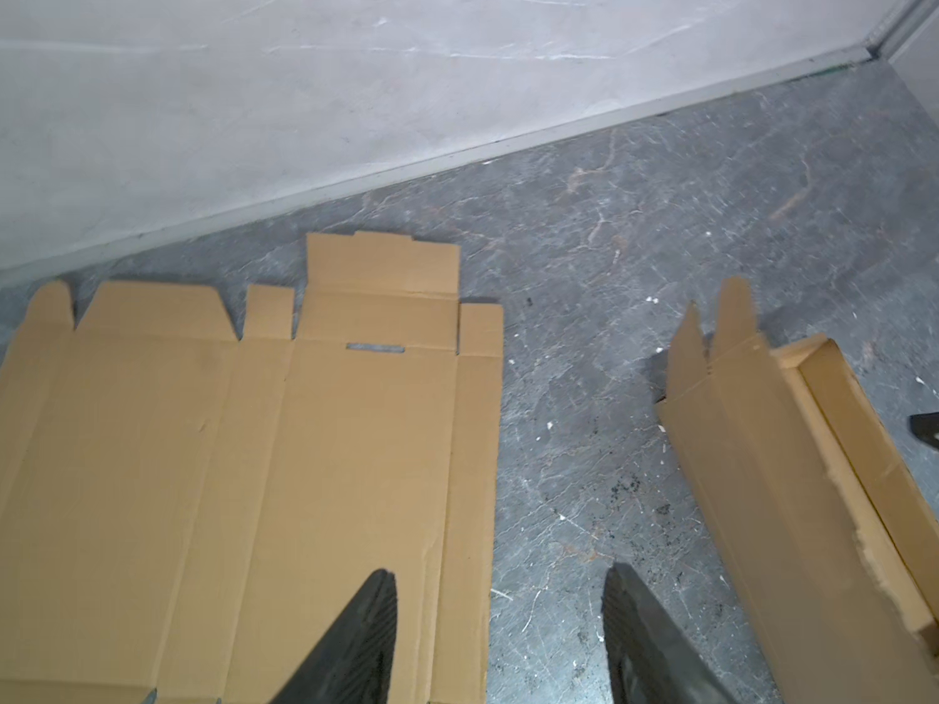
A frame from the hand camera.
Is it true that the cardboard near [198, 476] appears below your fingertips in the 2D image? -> no
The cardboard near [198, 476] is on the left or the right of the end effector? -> left
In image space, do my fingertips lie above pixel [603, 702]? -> yes
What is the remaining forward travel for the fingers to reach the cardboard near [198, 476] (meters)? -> 0.229
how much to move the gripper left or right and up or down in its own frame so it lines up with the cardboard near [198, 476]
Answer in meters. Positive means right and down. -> (-0.264, 0.171)
